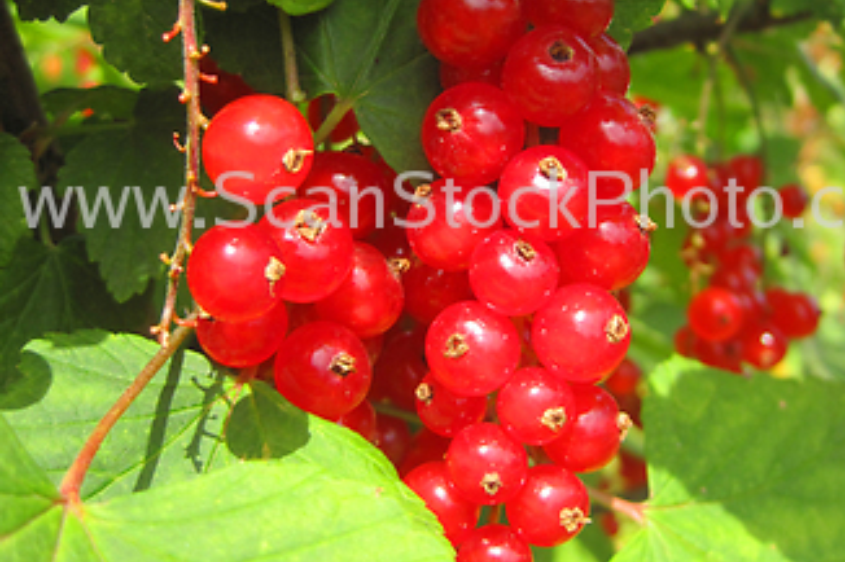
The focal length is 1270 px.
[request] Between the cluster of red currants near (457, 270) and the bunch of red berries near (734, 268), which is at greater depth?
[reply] bunch of red berries
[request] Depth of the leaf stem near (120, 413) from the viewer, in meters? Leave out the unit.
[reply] 0.116
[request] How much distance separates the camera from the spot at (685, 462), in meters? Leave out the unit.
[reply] 0.176
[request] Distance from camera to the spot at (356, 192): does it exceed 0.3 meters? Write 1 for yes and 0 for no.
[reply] 0
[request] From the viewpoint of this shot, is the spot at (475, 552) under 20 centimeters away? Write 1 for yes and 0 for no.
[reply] 1
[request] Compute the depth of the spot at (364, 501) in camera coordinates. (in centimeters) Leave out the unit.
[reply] 11.3
